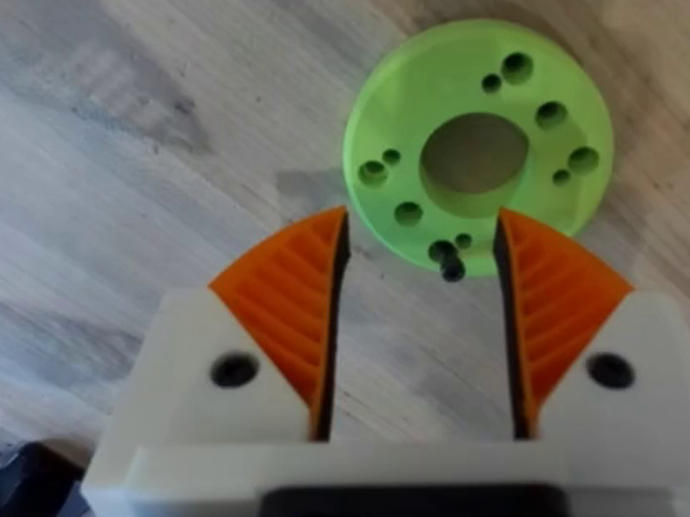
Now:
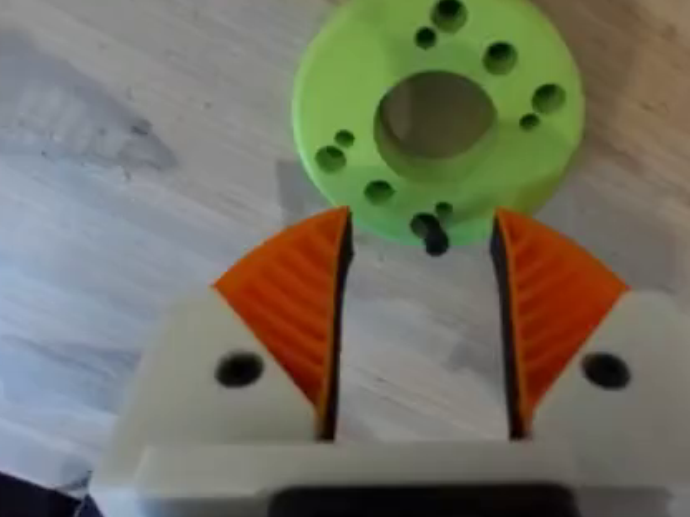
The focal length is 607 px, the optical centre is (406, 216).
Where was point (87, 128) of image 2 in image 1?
[129, 94]
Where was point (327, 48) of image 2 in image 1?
[401, 73]
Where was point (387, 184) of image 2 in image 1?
[418, 208]
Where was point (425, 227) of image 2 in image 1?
[442, 254]
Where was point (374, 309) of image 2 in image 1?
[361, 324]
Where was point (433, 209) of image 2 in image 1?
[454, 239]
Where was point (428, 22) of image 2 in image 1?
[498, 70]
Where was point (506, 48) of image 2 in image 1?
[556, 109]
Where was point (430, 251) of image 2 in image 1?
[446, 276]
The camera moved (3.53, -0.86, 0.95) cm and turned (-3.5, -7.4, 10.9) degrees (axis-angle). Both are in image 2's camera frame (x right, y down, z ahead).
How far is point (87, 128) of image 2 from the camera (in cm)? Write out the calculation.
In image 1: (129, 94)
Lens distortion: small
Without the rotation = (129, 94) rotated by (3.5, 7.4, -10.9) degrees = (196, 108)
Shift in x = 196 - 87 = 109 px
Pixels from centre = 196 - 406 = -210 px
Depth = (focal length * move right - pixels from centre * move ahead) / shift = (607 * 3.53 - (-210) * 0.95) / 109 = (2142.71 - (-199.5)) / 109 = 2342.21 / 109 = 21.5 cm
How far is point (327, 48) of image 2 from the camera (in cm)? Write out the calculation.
In image 1: (401, 73)
Lens distortion: small
Without the rotation = (401, 73) rotated by (3.5, 7.4, -10.9) degrees = (449, 29)
Shift in x = 449 - 327 = 122 px
Pixels from centre = 449 - 406 = 43 px
Depth = (focal length * move right - pixels from centre * move ahead) / shift = (607 * 3.53 - 43 * 0.95) / 122 = (2142.71 - 40.85) / 122 = 2101.86 / 122 = 17.2 cm
